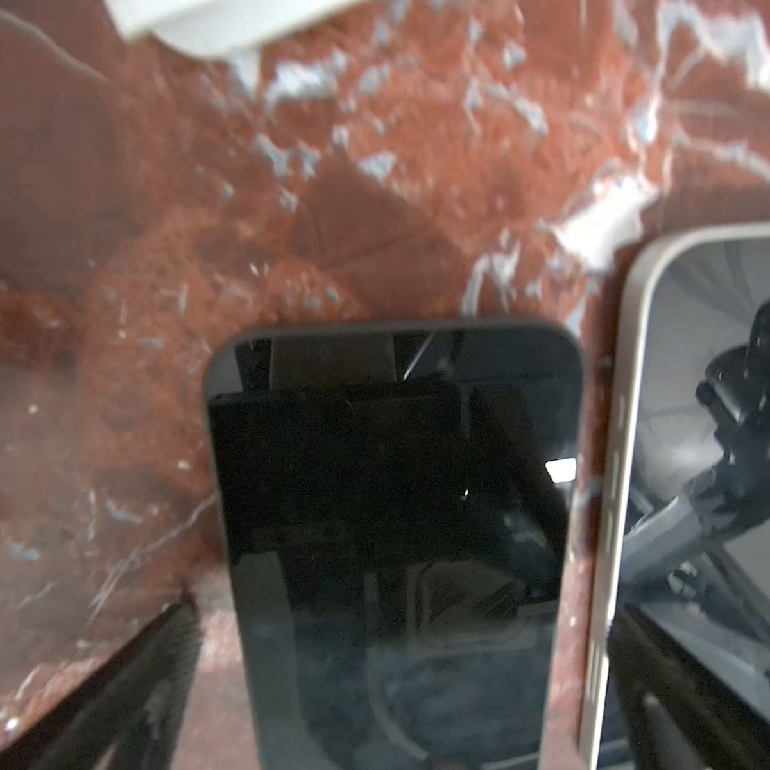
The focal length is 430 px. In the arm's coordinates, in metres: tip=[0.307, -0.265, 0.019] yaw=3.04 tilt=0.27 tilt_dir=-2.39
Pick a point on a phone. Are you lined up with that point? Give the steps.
Phone: at (387, 521)
Spot straight below the gripper: (399, 618)
Gap right in the picture ≈ -0.002 m
Gap up in the picture ≈ 0.024 m
Picture right, in the arm's axes = (cos(yaw), sin(yaw)) = (cos(3.04), sin(3.04)) = (-0.995, 0.101)
Picture up, in the arm's axes = (-sin(yaw), cos(yaw)) = (-0.101, -0.995)
Move = gap right · picture right + gap up · picture up = -0.002 · (-0.995, 0.101) + 0.024 · (-0.101, -0.995) = (0.000, -0.024) m
Target = tip + move = (0.307, -0.265) + (0.000, -0.024) = (0.307, -0.289) m
Length of the move = √(0.000² + (-0.024)²) = 0.024 m
Lined up (within 0.02 m)? 0.024 ≥ 0.02, so no
